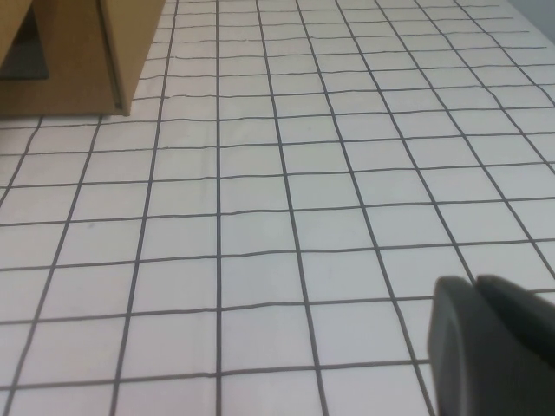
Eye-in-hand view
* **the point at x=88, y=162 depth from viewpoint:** 38.9 centimetres
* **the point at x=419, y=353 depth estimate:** 26.6 centimetres
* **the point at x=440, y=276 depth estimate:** 30.5 centimetres
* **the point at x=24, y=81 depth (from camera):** 41.2 centimetres
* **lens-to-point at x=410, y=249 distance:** 32.0 centimetres
